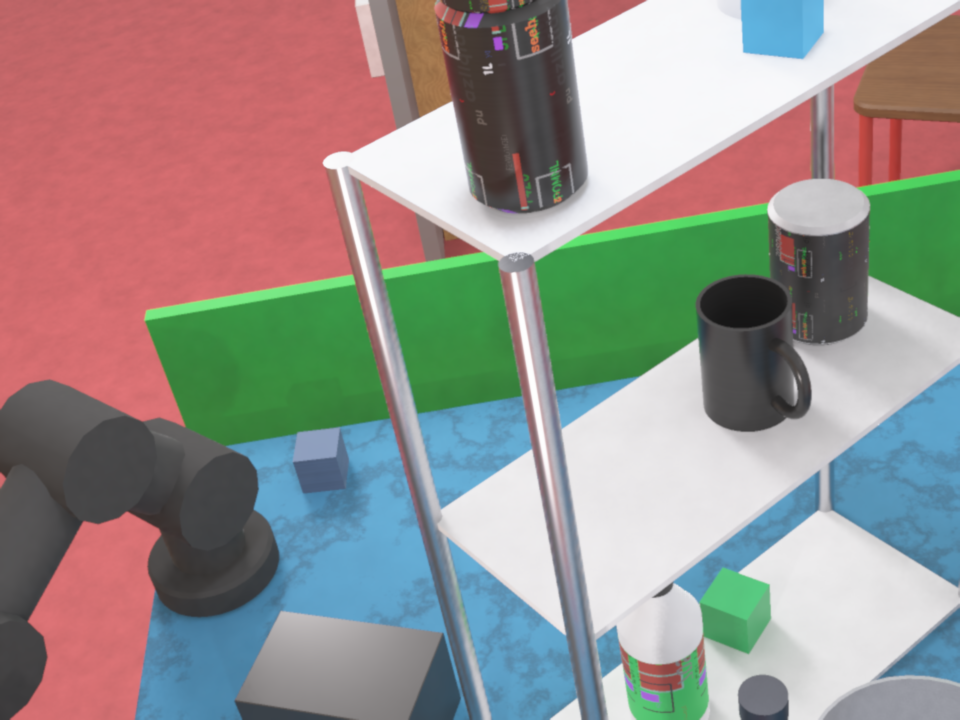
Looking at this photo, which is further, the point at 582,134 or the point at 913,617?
the point at 913,617

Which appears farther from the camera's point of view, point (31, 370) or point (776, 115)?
point (31, 370)

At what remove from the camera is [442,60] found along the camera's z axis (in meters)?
3.183

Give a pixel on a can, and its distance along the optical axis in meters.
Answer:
(822,257), 1.017 meters

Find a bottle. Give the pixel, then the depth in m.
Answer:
(665, 658), 1.095 m

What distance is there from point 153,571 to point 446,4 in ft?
2.831

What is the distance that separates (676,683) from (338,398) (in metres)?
0.677

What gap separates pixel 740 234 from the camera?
5.129 feet

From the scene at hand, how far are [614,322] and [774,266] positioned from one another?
1.896ft

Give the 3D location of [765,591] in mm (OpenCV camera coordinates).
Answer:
(251, 203, 1215)

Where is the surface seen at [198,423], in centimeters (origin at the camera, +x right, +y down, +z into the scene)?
(-34.1, 7.7, 167.5)

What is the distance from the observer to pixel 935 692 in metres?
1.071

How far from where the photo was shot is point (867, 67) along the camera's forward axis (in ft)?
9.527

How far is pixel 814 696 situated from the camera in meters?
1.176

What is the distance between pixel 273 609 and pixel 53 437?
1.008 ft

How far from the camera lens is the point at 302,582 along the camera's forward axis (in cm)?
138.4

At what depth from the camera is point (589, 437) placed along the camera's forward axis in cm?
103.2

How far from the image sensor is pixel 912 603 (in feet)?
4.057

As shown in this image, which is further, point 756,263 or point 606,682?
point 756,263
